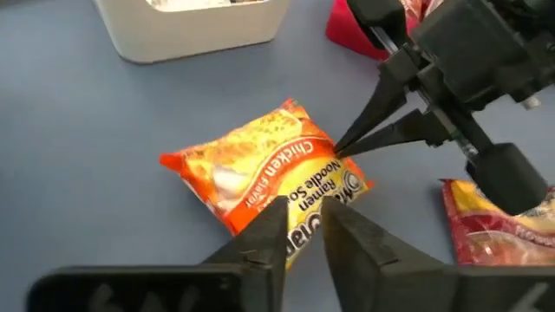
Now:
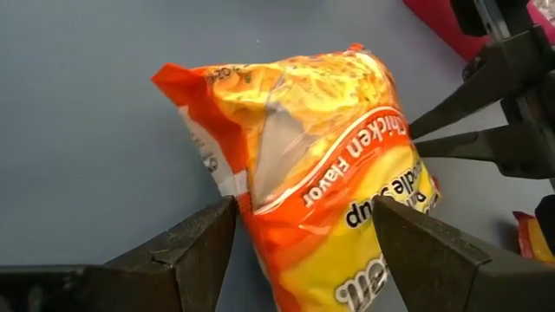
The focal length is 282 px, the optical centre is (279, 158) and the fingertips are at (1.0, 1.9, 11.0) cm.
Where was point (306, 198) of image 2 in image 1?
[247, 202]
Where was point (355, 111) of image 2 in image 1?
[267, 151]
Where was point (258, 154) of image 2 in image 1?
[214, 189]
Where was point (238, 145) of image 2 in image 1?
[202, 188]
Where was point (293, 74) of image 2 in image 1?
[224, 145]
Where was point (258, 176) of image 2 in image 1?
[218, 199]
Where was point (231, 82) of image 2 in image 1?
[194, 157]
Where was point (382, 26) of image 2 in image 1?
[318, 66]
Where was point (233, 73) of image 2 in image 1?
[194, 152]
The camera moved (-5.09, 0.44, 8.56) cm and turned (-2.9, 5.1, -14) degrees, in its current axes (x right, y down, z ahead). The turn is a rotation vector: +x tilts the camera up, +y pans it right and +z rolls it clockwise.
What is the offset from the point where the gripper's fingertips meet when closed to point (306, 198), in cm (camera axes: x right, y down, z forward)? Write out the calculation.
In image 1: (247, 202)
Lens distortion: small
With the camera's turn undone = (247, 202) rotated by (2.9, -5.1, 14) degrees = (214, 176)
Shift in x = 214 − 306 = -92 px
Pixels from centre = 214 − 279 = -65 px
Depth = (focal length × move right − pixels from centre × move ahead) / shift = (282 × (-5.09) − (-65) × 8.56) / (-92) = (-1435.38 − (-556.4)) / (-92) = -878.98 / (-92) = 9.6 cm
Right of the camera = (x − centre x) × depth / focal length = (306 − 279) × 9.6 / 282 = 0.9 cm
Down from the camera = (y − centre y) × depth / focal length = (198 − 158) × 9.6 / 282 = 1.4 cm
Offset = (right, down, depth) − fingertips = (0.9, 1.4, 9.6) − (1.0, 1.9, 11.0) = (-0.1, -0.5, -1.4) cm
Is that point where the fingertips would close? yes
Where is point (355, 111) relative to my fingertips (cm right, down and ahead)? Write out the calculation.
In image 1: (267, 151)
Lens distortion: small
With the camera's turn undone = (267, 151) rotated by (2.9, -5.1, 14) degrees = (246, 131)
Shift in x = 246 − 355 = -109 px
Pixels from centre = 246 − 279 = -33 px
Depth = (focal length × move right − pixels from centre × move ahead) / shift = (282 × (-5.09) − (-33) × 8.56) / (-109) = (-1435.38 − (-282.48)) / (-109) = -1152.9 / (-109) = 10.6 cm
Right of the camera = (x − centre x) × depth / focal length = (355 − 279) × 10.6 / 282 = 2.9 cm
Down from the camera = (y − centre y) × depth / focal length = (111 − 158) × 10.6 / 282 = -1.8 cm
Offset = (right, down, depth) − fingertips = (2.9, -1.8, 10.6) − (1.0, 1.9, 11.0) = (1.9, -3.7, -0.4) cm
Is that point where the fingertips would close? no
